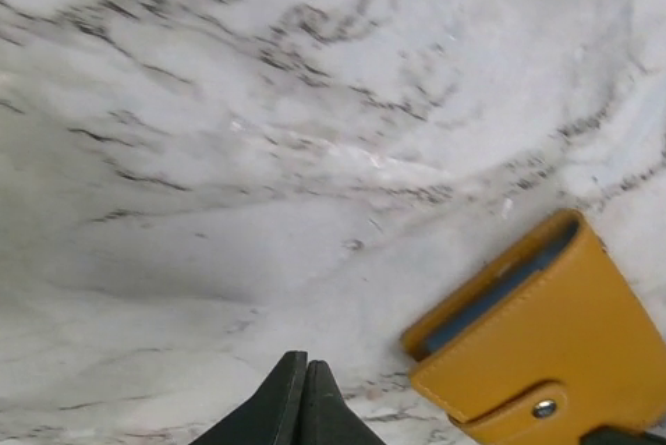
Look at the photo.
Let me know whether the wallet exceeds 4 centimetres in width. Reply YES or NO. YES
